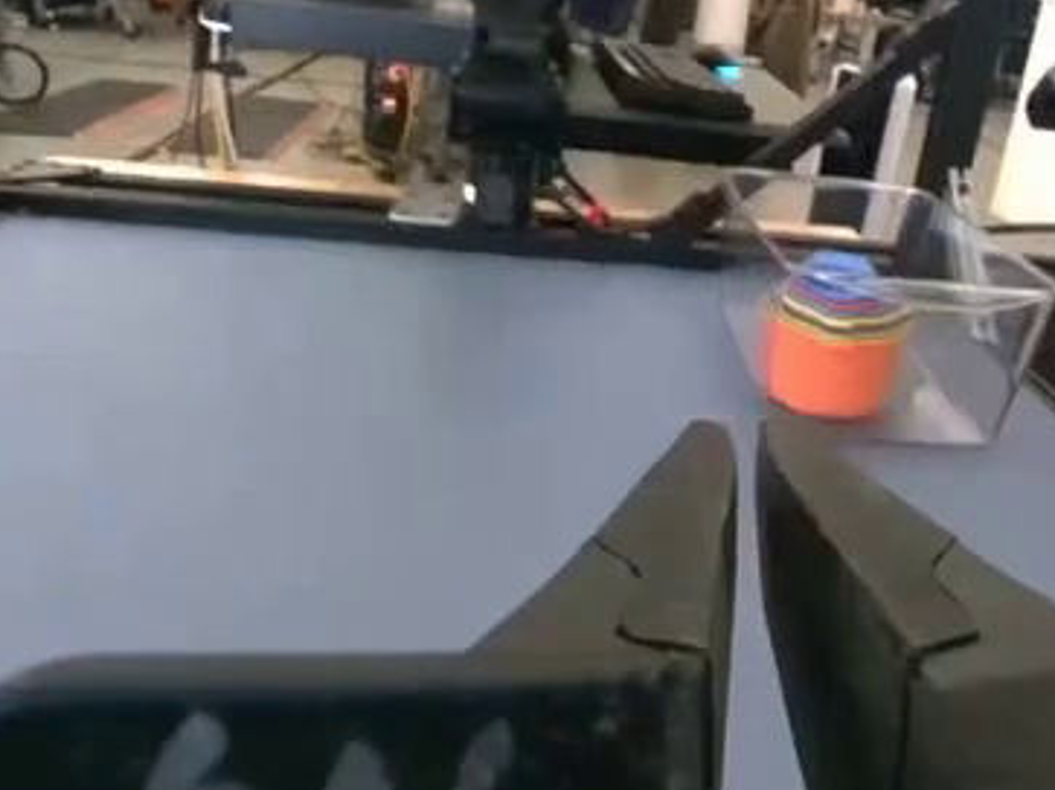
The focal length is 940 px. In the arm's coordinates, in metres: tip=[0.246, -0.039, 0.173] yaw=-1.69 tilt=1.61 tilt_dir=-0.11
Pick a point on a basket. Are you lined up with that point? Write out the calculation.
Basket: at (969, 318)
Where the gripper would land if lowered straight down: below the picture
Gap right in the picture ≈ 0.164 m
Gap up in the picture ≈ 0.371 m
Picture right, in the arm's axes = (cos(yaw), sin(yaw)) = (cos(-1.69), sin(-1.69)) = (-0.119, -0.993)
Picture up, in the arm's axes = (-sin(yaw), cos(yaw)) = (0.993, -0.119)
Move = gap right × picture right + gap up × picture up = 0.164 × (-0.119, -0.993) + 0.371 × (0.993, -0.119) = (0.349, -0.207) m
New position = tip + move = (0.246, -0.039) + (0.349, -0.207) = (0.595, -0.246) m
Length of the move = √(0.349² + (-0.207)²) = 0.406 m
Lined up (within 0.02 m)? 0.406 ≥ 0.02, so no
